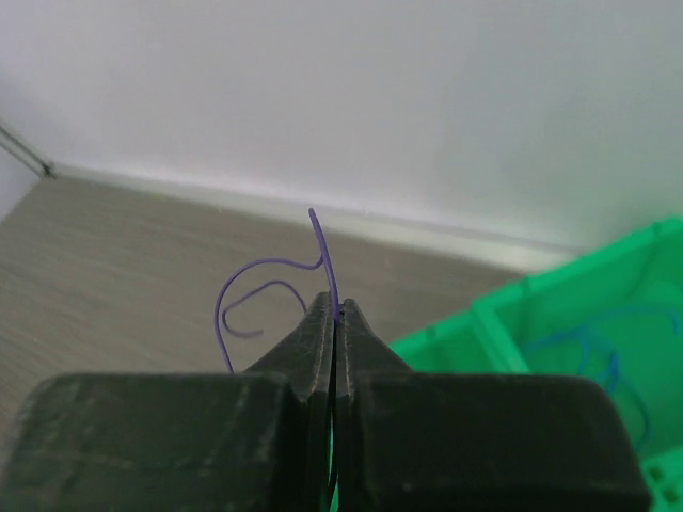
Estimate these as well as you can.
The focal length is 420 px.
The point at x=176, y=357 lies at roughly 41.5 centimetres from the camera.
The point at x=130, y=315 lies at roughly 46.7 centimetres from the camera.
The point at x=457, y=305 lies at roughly 35.4 centimetres from the camera.
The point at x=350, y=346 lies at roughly 9.7 centimetres from the camera.
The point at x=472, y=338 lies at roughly 26.9 centimetres from the camera.
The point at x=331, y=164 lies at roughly 40.7 centimetres from the camera.
